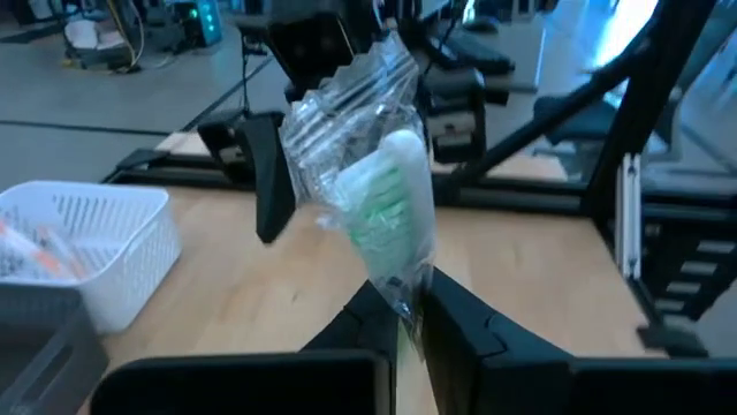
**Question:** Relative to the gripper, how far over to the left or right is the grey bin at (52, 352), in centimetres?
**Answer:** 25.5 centimetres to the left

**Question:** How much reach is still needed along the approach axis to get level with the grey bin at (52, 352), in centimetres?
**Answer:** approximately 13.1 centimetres

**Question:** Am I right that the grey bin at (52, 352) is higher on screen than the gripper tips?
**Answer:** no

